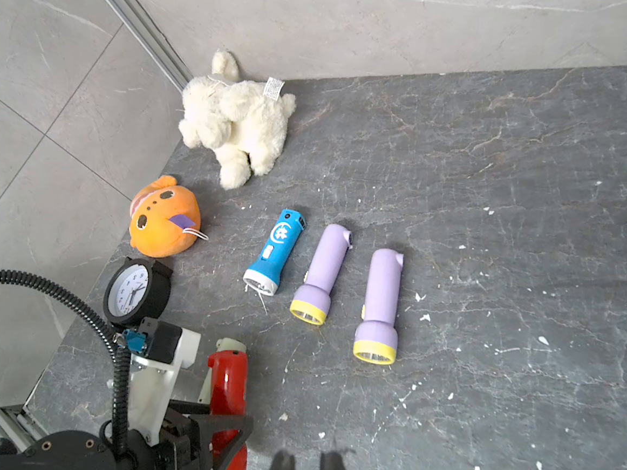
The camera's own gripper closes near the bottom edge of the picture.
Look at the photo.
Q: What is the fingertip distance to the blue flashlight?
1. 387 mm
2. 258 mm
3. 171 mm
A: 1
